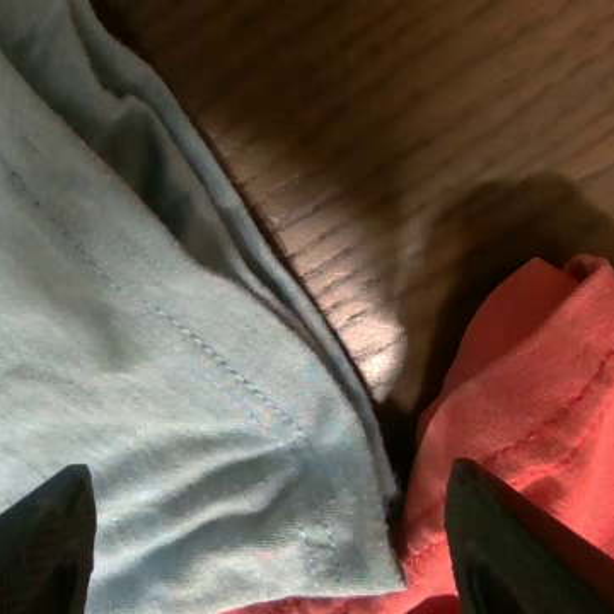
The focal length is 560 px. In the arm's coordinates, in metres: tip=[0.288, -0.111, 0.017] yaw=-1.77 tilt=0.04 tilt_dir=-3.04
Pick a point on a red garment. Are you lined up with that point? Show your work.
Red garment: pixel (596, 403)
Going straight down, the gripper lands at: (264, 399)
Error right in the image ≈ 0.060 m
Error up in the image ≈ 0.013 m
Image right, in the arm's axes = (cos(yaw), sin(yaw)) = (cos(-1.77), sin(-1.77)) = (-0.198, -0.980)
Image up, in the arm's axes = (-sin(yaw), cos(yaw)) = (0.980, -0.198)
Move = error right · image right + error up · image up = 0.060 · (-0.198, -0.980) + 0.013 · (0.980, -0.198) = (0.001, -0.061) m
New position = tip + move = (0.288, -0.111) + (0.001, -0.061) = (0.289, -0.172) m
Distance to move = √(0.001² + (-0.061)²) = 0.061 m
Lined up (within 0.02 m)? 0.061 ≥ 0.02, so no
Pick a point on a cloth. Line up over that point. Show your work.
Cloth: pixel (19, 309)
Going straight down, the gripper lands at: (264, 399)
Error right in the image ≈ -0.051 m
Error up in the image ≈ 0.021 m
Image right, in the arm's axes = (cos(yaw), sin(yaw)) = (cos(-1.77), sin(-1.77)) = (-0.198, -0.980)
Image up, in the arm's axes = (-sin(yaw), cos(yaw)) = (0.980, -0.198)
Move = error right · image right + error up · image up = -0.051 · (-0.198, -0.980) + 0.021 · (0.980, -0.198) = (0.031, 0.046) m
New position = tip + move = (0.288, -0.111) + (0.031, 0.046) = (0.319, -0.065) m
Distance to move = √(0.031² + 0.046²) = 0.055 m
Lined up before moving (within 0.02 m)? 0.055 ≥ 0.02, so no
